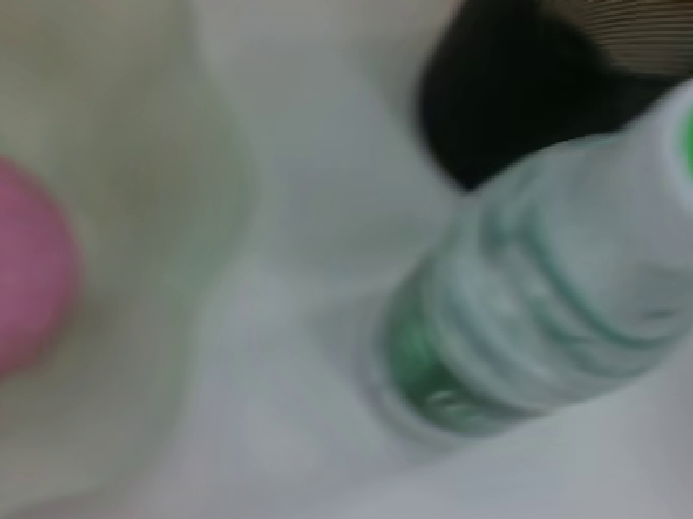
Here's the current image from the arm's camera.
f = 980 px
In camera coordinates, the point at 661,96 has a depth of 269 millimeters.
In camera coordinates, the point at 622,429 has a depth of 341 millimeters.
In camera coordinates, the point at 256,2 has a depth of 365 millimeters.
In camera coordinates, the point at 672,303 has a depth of 207 millimeters.
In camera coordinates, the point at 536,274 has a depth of 213 millimeters.
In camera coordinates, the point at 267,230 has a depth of 340 millimeters.
